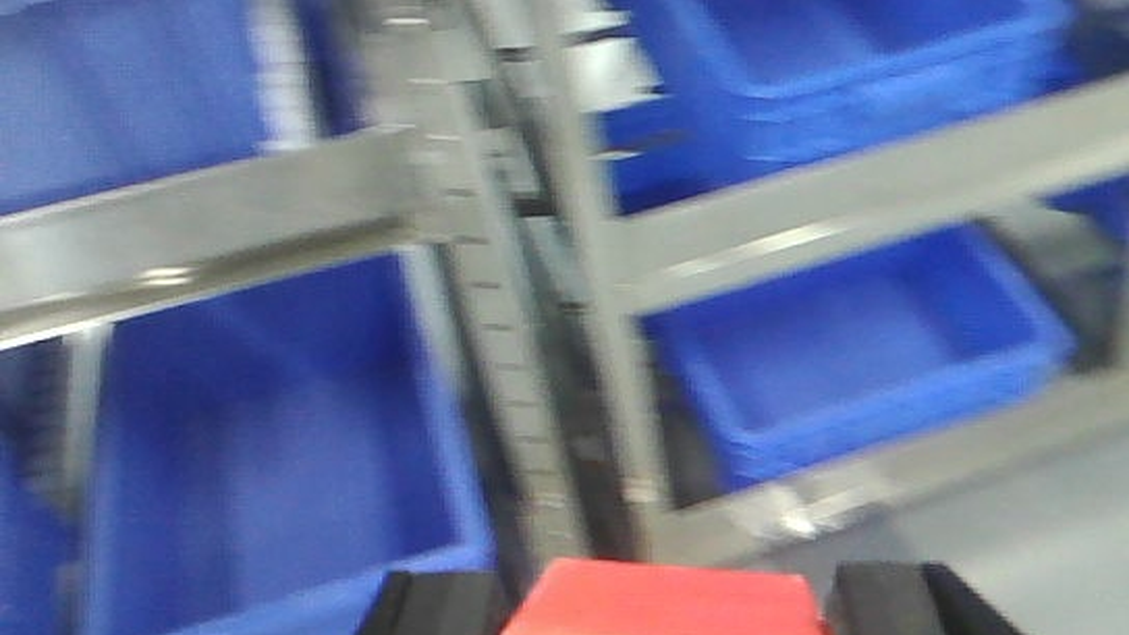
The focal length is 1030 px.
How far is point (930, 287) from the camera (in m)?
1.398
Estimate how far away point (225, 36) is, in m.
0.666
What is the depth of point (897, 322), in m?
1.350
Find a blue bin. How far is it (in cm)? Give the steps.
Pixel: (804, 368)
Edge pixels: (693, 403), (1036, 295)
Span in pixels = sqrt((1036 - 693)**2 + (403 - 295)**2) = 360 px
Real span ~ 43.4 cm
Distance from the camera = focal length * real span / span in pixels = 1030 * 43.4 / 360 = 124.2 cm
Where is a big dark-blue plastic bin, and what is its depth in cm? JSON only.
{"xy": [283, 455], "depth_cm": 128.1}
